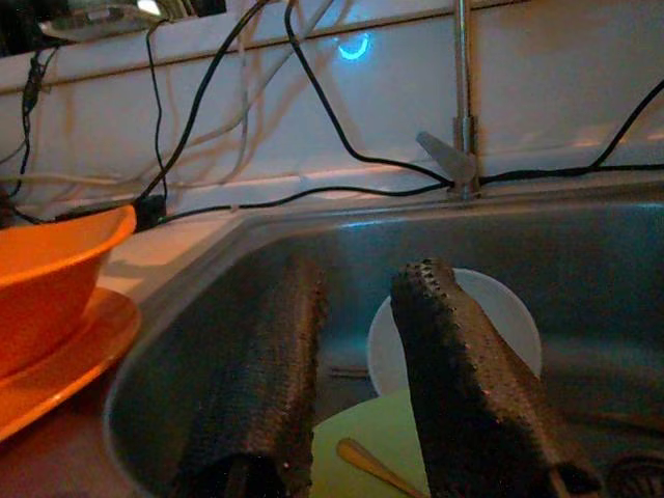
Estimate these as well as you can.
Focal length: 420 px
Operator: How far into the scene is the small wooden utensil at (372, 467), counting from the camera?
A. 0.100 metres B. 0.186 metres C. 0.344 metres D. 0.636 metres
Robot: C. 0.344 metres
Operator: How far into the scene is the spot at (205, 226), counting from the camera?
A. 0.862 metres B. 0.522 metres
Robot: B. 0.522 metres
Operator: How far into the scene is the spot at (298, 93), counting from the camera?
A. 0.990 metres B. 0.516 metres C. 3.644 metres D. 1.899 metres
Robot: B. 0.516 metres
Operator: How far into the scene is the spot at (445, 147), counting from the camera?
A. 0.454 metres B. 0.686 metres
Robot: A. 0.454 metres
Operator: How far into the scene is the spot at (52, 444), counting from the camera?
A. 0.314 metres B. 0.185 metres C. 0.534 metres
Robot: B. 0.185 metres
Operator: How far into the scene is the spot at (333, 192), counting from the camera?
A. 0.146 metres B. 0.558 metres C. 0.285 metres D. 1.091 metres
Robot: B. 0.558 metres
